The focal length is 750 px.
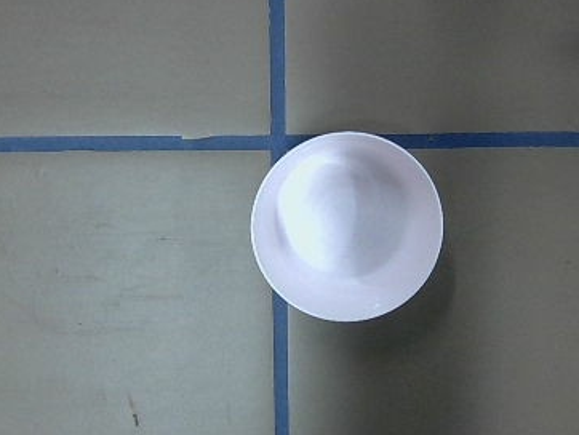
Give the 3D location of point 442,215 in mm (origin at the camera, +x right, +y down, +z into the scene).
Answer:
(94, -1, 457)

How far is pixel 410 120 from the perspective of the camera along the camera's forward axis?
492 mm

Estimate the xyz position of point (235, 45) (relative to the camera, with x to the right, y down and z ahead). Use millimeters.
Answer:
(-34, -111, 486)

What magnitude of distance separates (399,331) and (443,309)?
3.5cm

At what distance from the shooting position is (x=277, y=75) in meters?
0.489

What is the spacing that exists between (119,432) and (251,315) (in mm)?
129

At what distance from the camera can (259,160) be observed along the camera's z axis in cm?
50.1

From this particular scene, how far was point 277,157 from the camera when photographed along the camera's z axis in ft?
1.641

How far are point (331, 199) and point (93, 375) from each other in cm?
20.9

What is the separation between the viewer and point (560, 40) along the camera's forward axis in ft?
1.565

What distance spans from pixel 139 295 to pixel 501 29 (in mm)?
301

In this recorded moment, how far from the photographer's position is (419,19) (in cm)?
47.8

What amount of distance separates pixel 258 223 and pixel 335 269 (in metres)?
0.069

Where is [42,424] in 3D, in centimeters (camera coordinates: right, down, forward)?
(-17.5, 14.7, 54.6)

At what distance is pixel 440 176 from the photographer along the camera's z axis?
498mm

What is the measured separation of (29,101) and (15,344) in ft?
0.555

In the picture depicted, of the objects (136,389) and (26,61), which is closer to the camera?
(26,61)

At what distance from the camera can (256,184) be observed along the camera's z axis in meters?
0.504

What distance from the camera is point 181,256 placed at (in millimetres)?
516

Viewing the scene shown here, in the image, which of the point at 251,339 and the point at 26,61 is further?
the point at 251,339

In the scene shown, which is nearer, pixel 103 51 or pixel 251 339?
pixel 103 51
